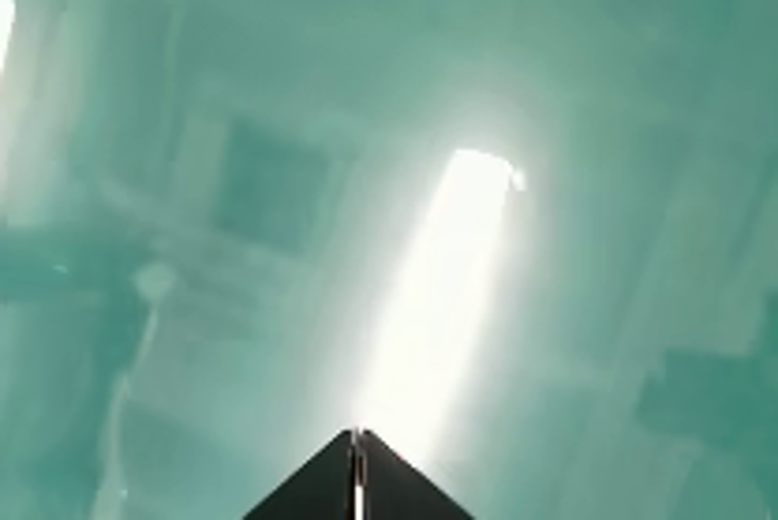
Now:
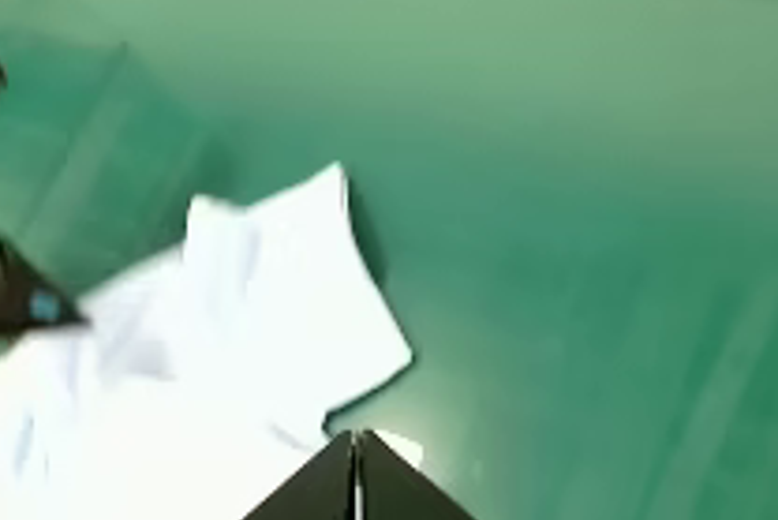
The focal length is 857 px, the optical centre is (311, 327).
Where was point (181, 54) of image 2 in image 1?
out of view
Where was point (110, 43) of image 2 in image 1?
out of view
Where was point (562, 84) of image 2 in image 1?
out of view
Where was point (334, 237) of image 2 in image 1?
out of view
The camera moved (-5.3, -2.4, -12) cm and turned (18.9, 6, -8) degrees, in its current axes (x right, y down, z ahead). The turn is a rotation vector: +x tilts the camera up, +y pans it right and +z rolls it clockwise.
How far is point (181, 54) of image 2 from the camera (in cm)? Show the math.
In image 1: out of view, so can't triangulate
Depth by eye ≈ 71.2 cm
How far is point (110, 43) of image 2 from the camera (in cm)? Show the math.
In image 1: out of view, so can't triangulate
Depth by eye ≈ 74.4 cm
